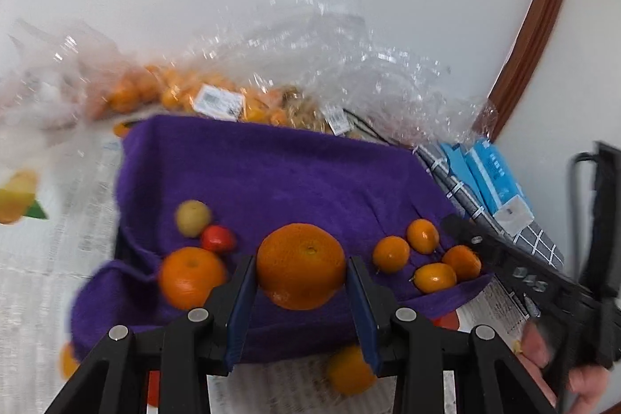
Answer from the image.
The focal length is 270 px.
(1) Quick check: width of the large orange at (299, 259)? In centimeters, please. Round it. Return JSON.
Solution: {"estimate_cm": 4}
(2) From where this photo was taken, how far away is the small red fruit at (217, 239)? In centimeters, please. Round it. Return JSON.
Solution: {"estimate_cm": 18}
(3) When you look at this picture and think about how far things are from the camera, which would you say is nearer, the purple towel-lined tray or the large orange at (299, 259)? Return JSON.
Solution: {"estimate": "large orange"}
